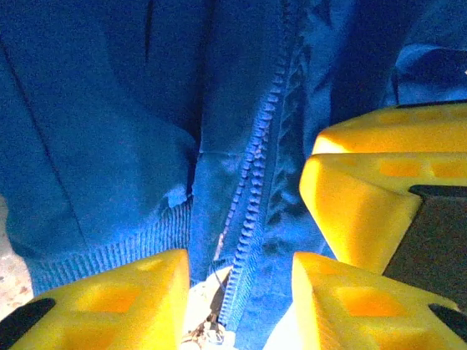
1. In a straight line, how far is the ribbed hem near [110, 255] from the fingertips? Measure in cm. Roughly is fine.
5 cm
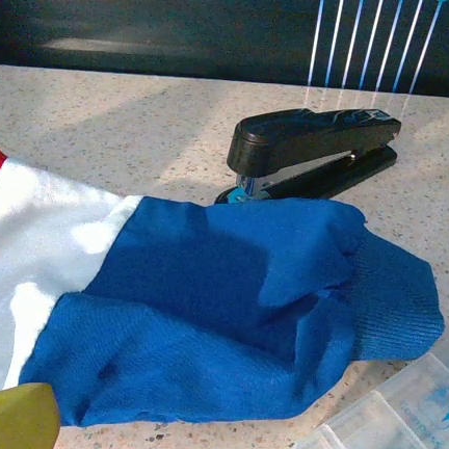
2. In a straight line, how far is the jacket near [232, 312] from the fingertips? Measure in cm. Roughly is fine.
9 cm
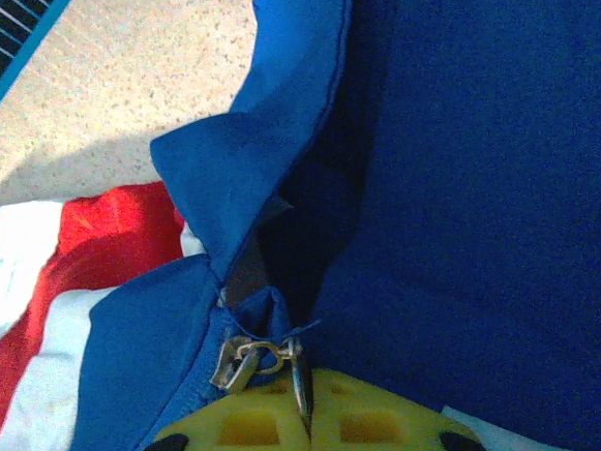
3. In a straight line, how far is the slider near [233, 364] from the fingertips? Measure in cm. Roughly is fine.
2 cm
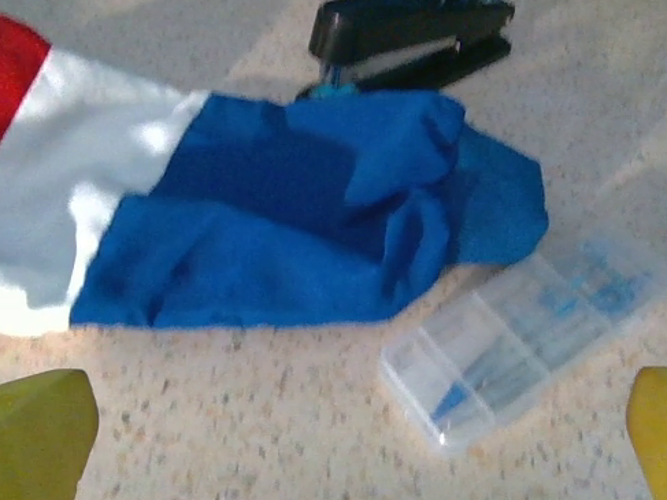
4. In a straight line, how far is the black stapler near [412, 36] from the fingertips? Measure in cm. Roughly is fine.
22 cm
